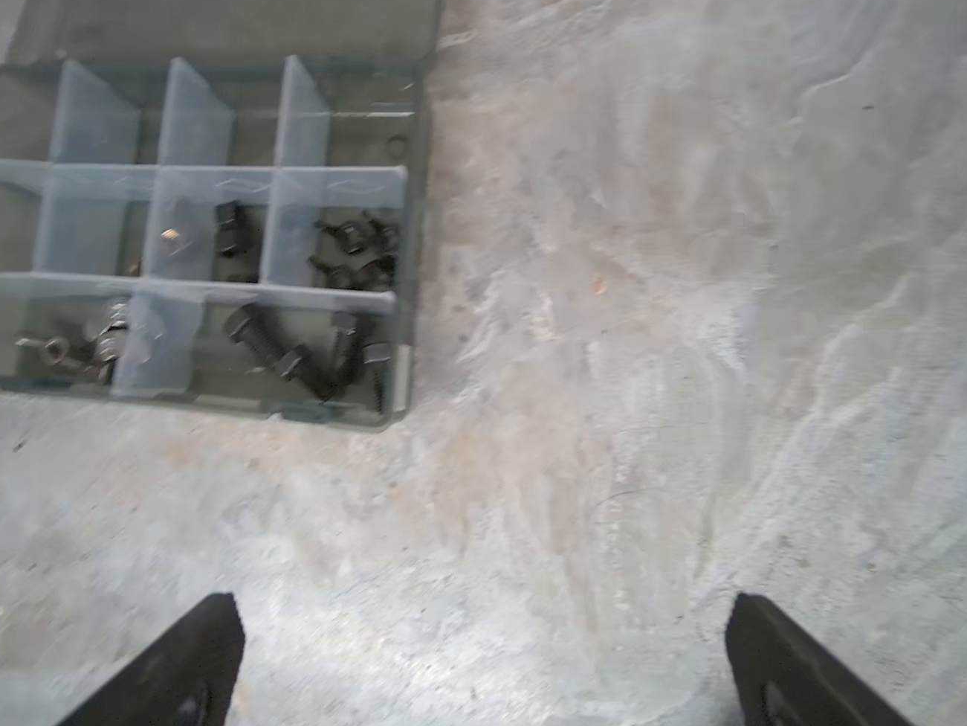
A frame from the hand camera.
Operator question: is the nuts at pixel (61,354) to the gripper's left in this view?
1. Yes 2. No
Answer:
1. Yes
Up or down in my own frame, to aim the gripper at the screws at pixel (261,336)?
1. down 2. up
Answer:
1. down
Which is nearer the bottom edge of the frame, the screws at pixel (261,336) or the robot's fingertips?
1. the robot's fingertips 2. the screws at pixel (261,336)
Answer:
1. the robot's fingertips
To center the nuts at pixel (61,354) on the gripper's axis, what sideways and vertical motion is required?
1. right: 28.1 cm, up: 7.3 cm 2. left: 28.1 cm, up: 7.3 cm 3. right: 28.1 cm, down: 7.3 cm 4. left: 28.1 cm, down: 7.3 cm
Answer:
4. left: 28.1 cm, down: 7.3 cm
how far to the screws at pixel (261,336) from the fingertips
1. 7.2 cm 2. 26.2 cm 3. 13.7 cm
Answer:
2. 26.2 cm
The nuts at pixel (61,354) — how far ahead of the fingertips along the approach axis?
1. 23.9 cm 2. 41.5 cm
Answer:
1. 23.9 cm
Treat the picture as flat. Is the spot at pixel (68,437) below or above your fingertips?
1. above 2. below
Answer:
1. above
